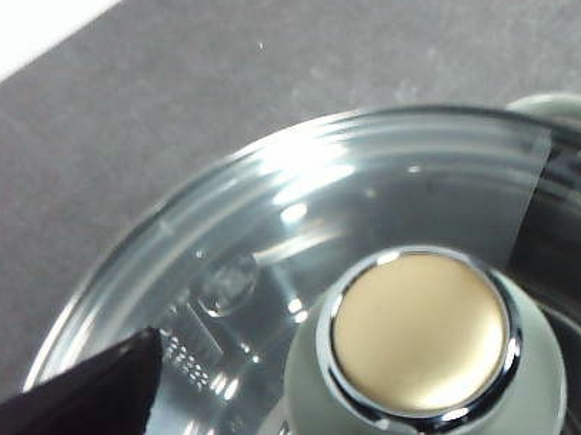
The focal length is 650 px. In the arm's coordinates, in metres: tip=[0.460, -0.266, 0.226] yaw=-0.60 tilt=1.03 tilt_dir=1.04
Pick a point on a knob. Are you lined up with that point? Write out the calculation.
Knob: at (420, 344)
Going straight down, the gripper lands at: (386, 369)
Gap right in the picture ≈ 0.007 m
Gap up in the picture ≈ 0.005 m
Picture right, in the arm's axes = (cos(yaw), sin(yaw)) = (cos(-0.60), sin(-0.60)) = (0.825, -0.565)
Picture up, in the arm's axes = (-sin(yaw), cos(yaw)) = (0.565, 0.825)
Move = gap right · picture right + gap up · picture up = 0.007 · (0.825, -0.565) + 0.005 · (0.565, 0.825) = (0.009, 0.000) m
Target = tip + move = (0.460, -0.266) + (0.009, 0.000) = (0.469, -0.266) m
Length of the move = √(0.009² + 0.000²) = 0.009 m
Lined up (within 0.02 m)? 0.009 < 0.02, so yes
